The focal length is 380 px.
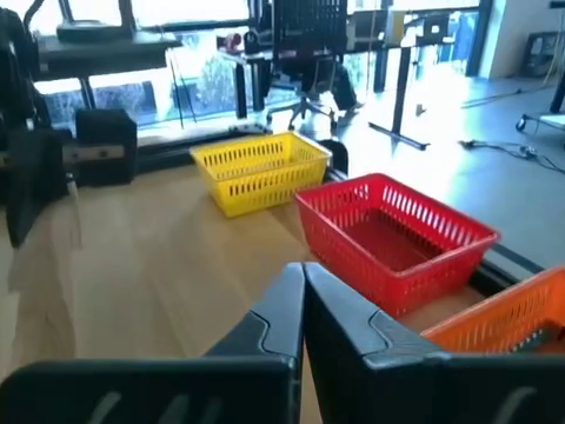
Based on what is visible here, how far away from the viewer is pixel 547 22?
4.865 m

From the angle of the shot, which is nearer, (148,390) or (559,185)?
(148,390)

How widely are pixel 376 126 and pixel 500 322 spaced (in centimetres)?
333.1

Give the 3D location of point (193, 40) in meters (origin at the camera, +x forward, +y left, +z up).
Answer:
(3.265, 0.771, 1.483)

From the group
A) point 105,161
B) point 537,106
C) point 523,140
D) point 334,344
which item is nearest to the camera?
point 334,344

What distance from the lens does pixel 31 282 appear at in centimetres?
35.3

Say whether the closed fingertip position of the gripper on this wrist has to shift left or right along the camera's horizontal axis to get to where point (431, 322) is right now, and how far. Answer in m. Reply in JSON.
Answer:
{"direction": "right", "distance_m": 0.110}

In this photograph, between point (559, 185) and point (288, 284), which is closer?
point (288, 284)

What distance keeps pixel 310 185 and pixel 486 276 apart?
0.736 ft

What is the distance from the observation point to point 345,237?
31.3 centimetres

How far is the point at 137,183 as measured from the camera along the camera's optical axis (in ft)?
1.780

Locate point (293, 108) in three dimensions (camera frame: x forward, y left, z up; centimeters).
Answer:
(348.8, -9.9, 94.0)

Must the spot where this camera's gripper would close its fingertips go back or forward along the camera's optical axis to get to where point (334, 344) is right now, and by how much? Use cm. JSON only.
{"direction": "back", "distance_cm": 3.9}

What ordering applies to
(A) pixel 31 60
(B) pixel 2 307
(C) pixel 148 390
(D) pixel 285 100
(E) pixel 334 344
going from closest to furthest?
1. (C) pixel 148 390
2. (E) pixel 334 344
3. (A) pixel 31 60
4. (B) pixel 2 307
5. (D) pixel 285 100

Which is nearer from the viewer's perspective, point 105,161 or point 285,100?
point 105,161

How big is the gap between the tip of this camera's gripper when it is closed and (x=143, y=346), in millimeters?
225

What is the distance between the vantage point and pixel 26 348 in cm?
28.5

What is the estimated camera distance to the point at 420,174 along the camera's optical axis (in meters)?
2.579

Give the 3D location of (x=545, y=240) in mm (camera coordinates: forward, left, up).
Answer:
(1873, -1271, -140)

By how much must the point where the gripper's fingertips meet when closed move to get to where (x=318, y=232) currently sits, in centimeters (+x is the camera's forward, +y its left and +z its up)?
(25.0, -2.6, -0.1)

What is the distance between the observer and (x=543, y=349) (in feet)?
0.902

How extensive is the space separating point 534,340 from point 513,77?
19.424 feet

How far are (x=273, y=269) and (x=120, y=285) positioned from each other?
0.143 m

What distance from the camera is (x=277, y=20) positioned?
2.083 meters

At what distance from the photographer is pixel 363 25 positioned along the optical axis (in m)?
2.391

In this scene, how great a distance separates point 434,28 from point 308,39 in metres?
1.015

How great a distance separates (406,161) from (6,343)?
2779 millimetres
